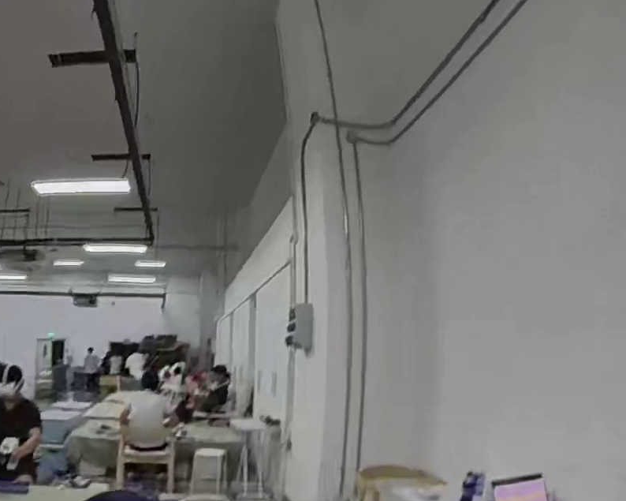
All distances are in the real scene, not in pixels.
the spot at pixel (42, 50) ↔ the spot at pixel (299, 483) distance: 5.78 m.
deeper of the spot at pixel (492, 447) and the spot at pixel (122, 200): The spot at pixel (122, 200).
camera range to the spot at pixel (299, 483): 3.49 m.
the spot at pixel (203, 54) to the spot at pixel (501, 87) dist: 4.22 m.
